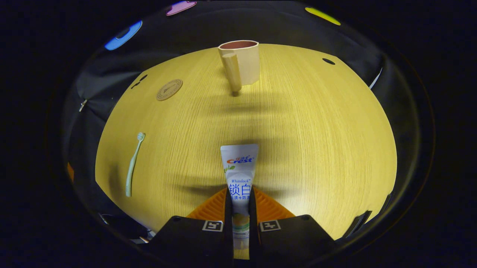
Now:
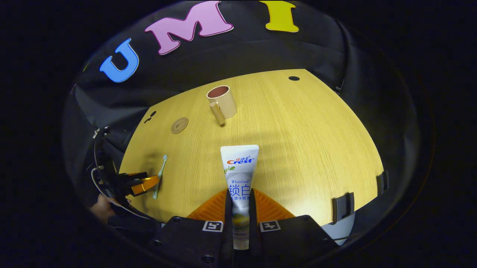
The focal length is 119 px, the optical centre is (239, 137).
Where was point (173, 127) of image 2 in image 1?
[160, 92]
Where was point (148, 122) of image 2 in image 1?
[135, 87]
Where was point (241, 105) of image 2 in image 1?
[266, 72]
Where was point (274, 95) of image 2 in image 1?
[309, 71]
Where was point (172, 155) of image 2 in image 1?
[150, 133]
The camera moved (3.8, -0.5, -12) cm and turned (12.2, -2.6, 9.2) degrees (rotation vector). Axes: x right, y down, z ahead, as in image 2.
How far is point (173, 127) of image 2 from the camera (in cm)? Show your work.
In image 1: (160, 92)
Lens distortion: too large to triangulate
Depth by eye ≈ 38.3 cm
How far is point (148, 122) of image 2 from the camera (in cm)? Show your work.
In image 1: (135, 87)
Lens distortion: too large to triangulate
Depth by eye ≈ 48.8 cm
